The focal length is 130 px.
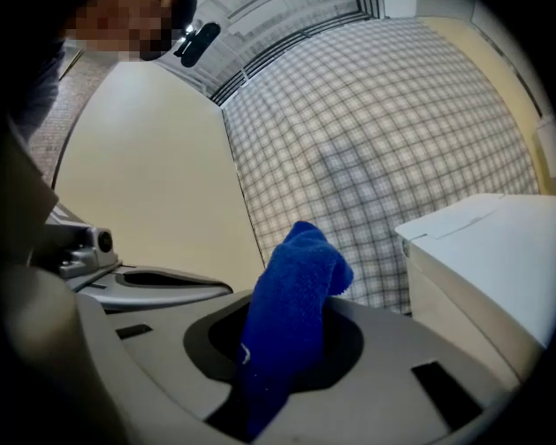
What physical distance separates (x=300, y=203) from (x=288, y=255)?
0.543 m

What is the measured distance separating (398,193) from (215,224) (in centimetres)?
78.7

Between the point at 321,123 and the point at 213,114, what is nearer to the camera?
the point at 321,123

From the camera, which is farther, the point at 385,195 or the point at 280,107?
the point at 280,107

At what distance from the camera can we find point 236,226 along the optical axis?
69.8 cm

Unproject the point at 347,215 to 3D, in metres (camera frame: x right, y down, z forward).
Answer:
(0.283, -0.029, 0.506)

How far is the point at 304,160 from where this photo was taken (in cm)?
56.7

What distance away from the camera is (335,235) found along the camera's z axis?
547 millimetres

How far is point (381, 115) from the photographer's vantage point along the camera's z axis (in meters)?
0.368

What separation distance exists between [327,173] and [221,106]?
930 mm

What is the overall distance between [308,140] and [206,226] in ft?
1.978

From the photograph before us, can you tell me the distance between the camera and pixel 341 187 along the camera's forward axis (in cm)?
50.1

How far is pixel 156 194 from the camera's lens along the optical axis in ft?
1.306

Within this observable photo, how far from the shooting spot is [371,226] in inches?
17.99

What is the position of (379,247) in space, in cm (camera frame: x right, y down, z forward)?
(39.8, 9.7, 44.6)

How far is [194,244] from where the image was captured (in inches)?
19.69

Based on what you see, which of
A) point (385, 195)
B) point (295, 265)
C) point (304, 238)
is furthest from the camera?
point (385, 195)

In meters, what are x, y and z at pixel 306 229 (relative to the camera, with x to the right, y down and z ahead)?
(0.025, 0.006, 0.117)

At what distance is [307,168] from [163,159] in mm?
626

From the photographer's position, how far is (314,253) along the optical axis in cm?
8.2

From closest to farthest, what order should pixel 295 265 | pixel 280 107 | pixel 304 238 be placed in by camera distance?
pixel 295 265 < pixel 304 238 < pixel 280 107

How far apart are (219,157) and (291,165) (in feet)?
1.374

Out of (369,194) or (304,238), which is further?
(369,194)
